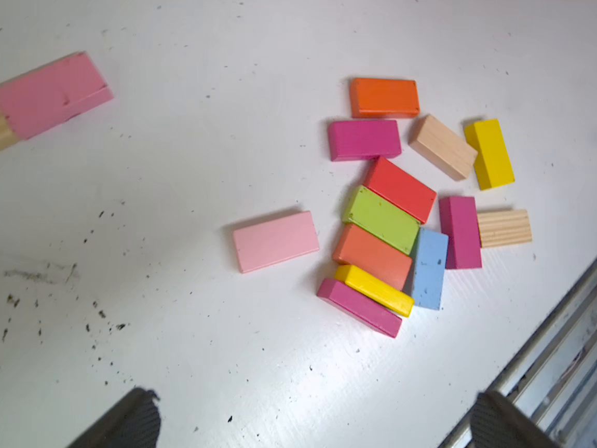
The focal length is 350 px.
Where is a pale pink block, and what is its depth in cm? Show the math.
Location: (269, 242)
Opposite edges: (236, 252), (315, 230)
Size in the image = sqrt((315 - 236)^2 + (252 - 230)^2) = 82 px
Real size ≈ 5.9 cm
Distance from the camera = focal length * real size / size in the image = 350 * 5.9 / 82 = 25.2 cm
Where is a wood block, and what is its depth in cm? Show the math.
Location: (442, 147)
Opposite edges: (415, 127), (472, 169)
Size in the image = sqrt((472 - 415)^2 + (169 - 127)^2) = 71 px
Real size ≈ 6.4 cm
Distance from the camera = focal length * real size / size in the image = 350 * 6.4 / 71 = 31.5 cm
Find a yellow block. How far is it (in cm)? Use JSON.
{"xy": [483, 134], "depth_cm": 32.2}
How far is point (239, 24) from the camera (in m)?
0.281
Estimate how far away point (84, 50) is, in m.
0.244
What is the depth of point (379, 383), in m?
0.273
